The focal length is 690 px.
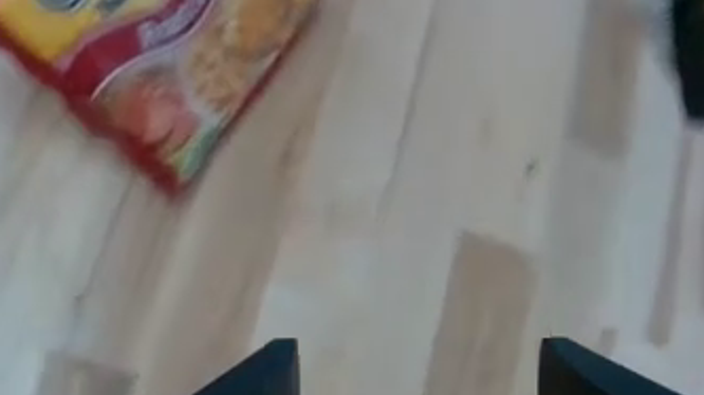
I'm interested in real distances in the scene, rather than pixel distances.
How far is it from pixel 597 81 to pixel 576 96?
0.065 feet

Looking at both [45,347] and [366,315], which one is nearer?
[45,347]

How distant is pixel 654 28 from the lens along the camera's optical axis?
441 mm

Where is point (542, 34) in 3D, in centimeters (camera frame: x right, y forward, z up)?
(11.3, 41.5, 9.6)

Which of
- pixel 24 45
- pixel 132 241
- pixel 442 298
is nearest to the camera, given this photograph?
pixel 24 45

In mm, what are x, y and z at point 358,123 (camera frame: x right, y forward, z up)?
(3, 365, 38)

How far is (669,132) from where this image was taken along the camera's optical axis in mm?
419

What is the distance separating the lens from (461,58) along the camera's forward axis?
395mm

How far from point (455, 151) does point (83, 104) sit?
0.188 metres

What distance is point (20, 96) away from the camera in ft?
1.060

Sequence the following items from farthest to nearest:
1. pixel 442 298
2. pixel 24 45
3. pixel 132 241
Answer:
pixel 442 298 > pixel 132 241 > pixel 24 45

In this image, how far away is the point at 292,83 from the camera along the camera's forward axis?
1.187ft

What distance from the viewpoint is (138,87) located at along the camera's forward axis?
0.303 meters

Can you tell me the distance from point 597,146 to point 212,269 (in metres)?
0.232

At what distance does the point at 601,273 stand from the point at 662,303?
41mm

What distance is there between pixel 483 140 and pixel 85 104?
205 millimetres

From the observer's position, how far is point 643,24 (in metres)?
0.440

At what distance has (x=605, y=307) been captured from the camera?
0.369 m

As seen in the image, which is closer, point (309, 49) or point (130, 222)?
point (130, 222)

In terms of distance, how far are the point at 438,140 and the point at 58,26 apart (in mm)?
193

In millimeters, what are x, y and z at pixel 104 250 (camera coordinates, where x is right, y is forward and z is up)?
(-113, 311, -24)

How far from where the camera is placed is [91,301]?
0.992 ft

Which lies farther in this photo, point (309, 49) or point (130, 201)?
point (309, 49)
